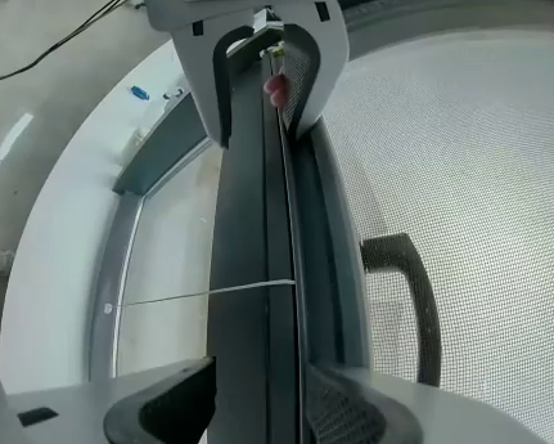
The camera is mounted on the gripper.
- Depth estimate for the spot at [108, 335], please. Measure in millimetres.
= 403
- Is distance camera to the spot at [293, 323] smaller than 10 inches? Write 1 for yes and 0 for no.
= 1
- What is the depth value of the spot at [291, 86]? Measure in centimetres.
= 15.3
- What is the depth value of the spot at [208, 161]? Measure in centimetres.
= 48.9
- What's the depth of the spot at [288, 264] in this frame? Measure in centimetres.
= 11.9
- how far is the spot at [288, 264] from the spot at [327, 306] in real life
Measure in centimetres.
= 3.5
